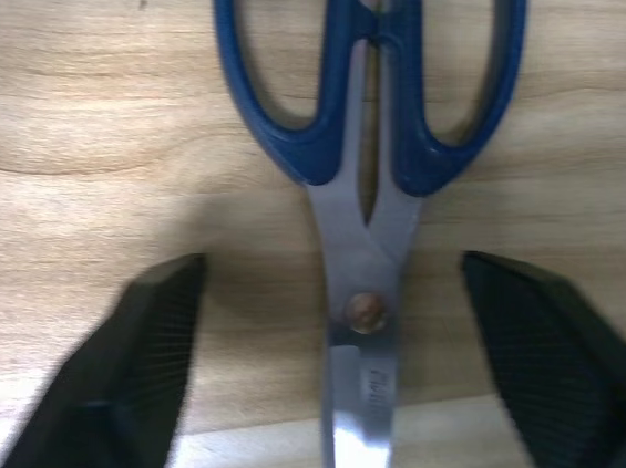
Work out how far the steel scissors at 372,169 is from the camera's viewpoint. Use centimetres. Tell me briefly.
10.9 cm.
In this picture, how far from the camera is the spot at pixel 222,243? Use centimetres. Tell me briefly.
10.7 cm.
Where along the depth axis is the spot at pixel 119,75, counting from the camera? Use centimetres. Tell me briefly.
Estimated at 10.4 cm.
